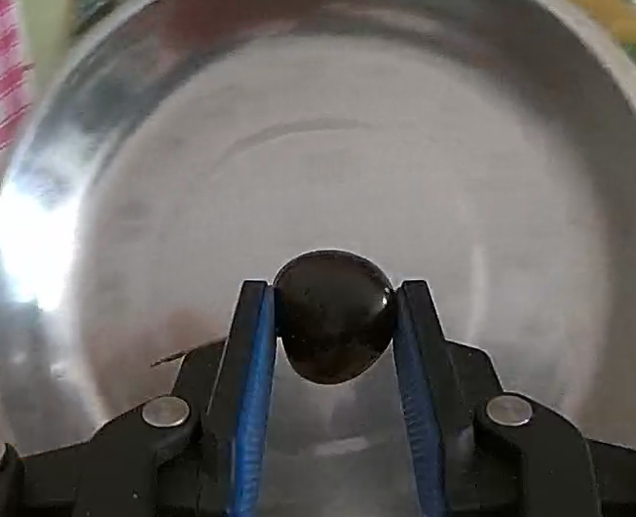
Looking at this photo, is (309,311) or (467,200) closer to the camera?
(309,311)

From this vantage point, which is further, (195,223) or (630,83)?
(195,223)

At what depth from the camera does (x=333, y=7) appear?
0.197 metres

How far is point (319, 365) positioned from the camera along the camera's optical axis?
0.120m

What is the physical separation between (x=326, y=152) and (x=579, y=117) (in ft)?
0.278

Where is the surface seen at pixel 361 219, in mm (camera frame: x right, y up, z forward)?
(14, 12, 193)

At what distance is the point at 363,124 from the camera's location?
199mm

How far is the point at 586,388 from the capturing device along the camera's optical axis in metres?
0.159

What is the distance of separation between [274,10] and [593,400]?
0.168m

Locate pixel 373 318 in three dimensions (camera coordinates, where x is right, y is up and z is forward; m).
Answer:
(0.010, -0.012, 0.114)

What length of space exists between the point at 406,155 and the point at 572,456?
0.451ft

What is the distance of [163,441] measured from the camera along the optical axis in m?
0.075

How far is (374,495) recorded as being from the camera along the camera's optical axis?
0.173m

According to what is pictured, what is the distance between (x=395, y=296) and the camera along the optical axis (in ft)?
0.387

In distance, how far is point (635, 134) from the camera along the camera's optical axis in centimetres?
14.7

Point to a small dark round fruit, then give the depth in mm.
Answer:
[333, 327], 114 mm

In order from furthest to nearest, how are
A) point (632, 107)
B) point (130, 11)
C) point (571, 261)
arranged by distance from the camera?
point (130, 11)
point (571, 261)
point (632, 107)

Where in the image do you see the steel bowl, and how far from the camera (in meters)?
(575, 22), 0.154 meters

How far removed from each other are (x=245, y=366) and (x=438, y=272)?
103 millimetres
